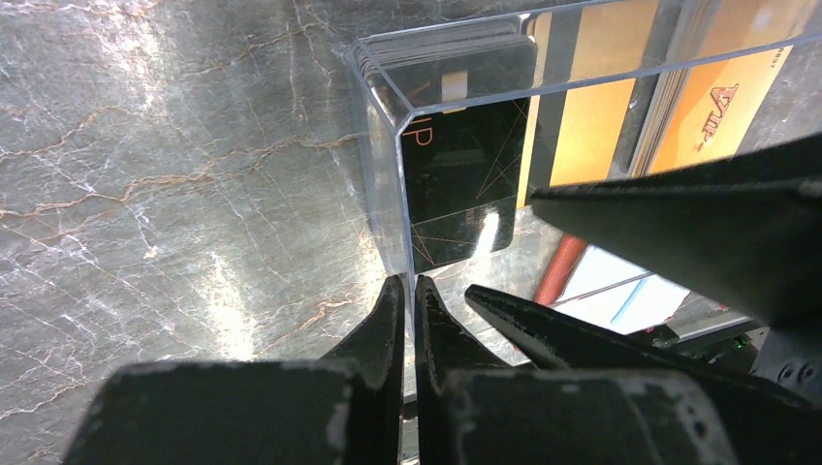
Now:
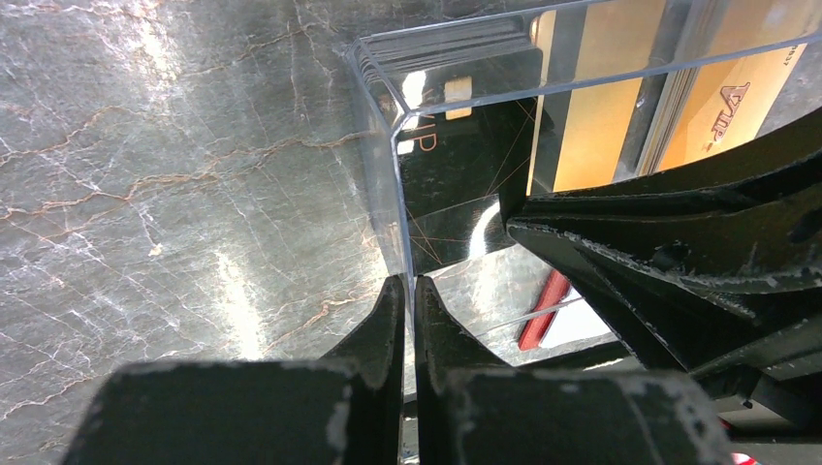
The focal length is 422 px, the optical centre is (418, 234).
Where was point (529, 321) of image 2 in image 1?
hidden
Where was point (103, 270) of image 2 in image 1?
[97, 273]
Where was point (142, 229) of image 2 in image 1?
[138, 231]
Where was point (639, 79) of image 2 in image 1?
[632, 81]
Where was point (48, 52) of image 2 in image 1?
[44, 51]
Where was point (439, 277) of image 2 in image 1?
[436, 278]
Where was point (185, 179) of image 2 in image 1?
[182, 180]
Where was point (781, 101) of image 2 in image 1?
[768, 102]
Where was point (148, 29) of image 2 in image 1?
[147, 28]
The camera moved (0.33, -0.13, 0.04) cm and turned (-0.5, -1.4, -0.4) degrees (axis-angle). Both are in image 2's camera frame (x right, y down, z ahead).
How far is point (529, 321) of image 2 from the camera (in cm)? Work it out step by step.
Same point in image 1: hidden, so can't triangulate
Depth ≈ 28.2 cm
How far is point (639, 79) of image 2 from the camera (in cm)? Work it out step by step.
Same point in image 1: (632, 81)
Lens distortion: small
Corrected for the turn = (632, 81) rotated by (0.5, 1.4, 0.4) degrees = (647, 76)
Parallax in x = 647 - 639 = 8 px, too small to triangulate
Depth ≈ 17.9 cm
